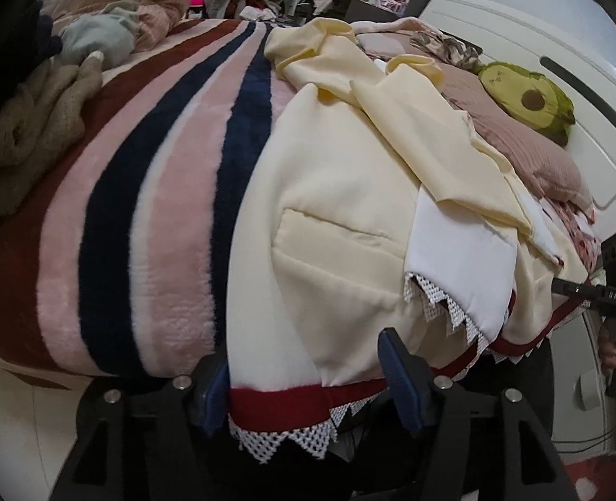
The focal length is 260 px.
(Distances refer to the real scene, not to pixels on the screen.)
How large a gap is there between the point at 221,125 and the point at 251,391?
0.546 feet

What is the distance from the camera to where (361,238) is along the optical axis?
132 millimetres

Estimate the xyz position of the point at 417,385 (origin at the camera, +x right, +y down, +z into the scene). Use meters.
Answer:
(0.035, 0.043, 0.069)

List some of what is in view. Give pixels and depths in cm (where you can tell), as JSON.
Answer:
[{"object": "avocado plush", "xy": [530, 99]}, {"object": "cream garment", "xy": [337, 216], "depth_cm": 13.1}, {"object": "white headboard", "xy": [538, 37]}, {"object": "dusty-pink pillow", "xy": [525, 149]}, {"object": "striped fleece blanket", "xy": [119, 233], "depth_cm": 9.7}]

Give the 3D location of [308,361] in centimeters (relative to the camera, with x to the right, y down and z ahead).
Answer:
(0.0, 4.5, 9.8)

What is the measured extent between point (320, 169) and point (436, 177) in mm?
90

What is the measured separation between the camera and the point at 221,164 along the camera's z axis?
0.444 feet

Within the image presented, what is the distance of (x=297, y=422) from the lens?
0.08 metres

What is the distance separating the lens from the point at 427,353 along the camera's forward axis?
147 mm

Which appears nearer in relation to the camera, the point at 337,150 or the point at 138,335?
the point at 138,335

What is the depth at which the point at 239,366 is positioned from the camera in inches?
3.28

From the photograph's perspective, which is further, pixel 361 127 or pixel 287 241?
pixel 361 127

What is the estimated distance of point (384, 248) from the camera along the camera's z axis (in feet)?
0.44

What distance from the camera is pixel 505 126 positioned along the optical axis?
36.6 cm

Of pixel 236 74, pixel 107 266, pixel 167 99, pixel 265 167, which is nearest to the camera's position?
pixel 107 266

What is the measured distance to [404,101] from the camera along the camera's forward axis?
25.0cm

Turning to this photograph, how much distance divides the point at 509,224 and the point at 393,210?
0.13m
